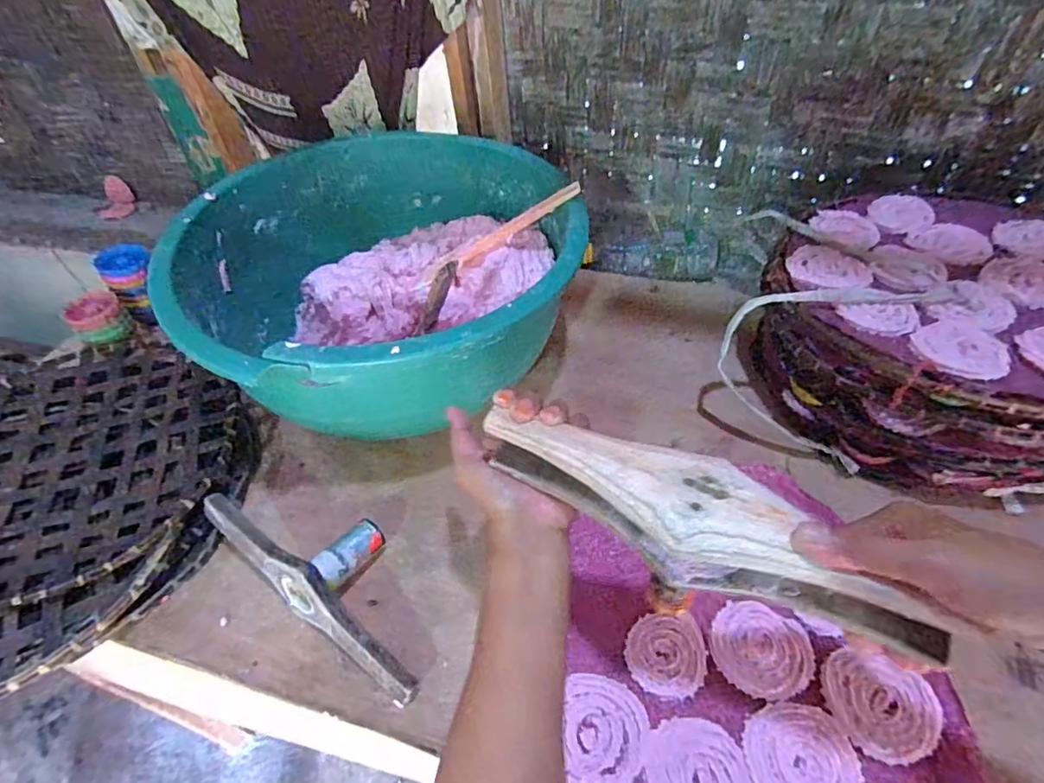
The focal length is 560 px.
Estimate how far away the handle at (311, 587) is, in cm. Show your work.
Edges: (209, 495), (409, 702)
Actual size ≈ 26.2 cm
Size in pixels = √((409 − 209)² + (702 − 495)²) = 288 px
Distance = focal length × actual size ÷ size in pixels = 560 × 26.2 ÷ 288 = 50.9 cm
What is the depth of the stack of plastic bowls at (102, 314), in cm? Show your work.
Edges: (63, 317), (130, 317)
Actual size ≈ 8.6 cm
Size in pixels = 130 − 63 = 67 px
Distance = focal length × actual size ÷ size in pixels = 560 × 8.6 ÷ 67 = 71.9 cm
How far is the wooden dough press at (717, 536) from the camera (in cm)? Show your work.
Edges: (489, 412), (945, 663)
Actual size ≈ 32.4 cm
Size in pixels = √((945 − 489)² + (663 − 412)²) = 521 px
Distance = focal length × actual size ÷ size in pixels = 560 × 32.4 ÷ 521 = 34.8 cm
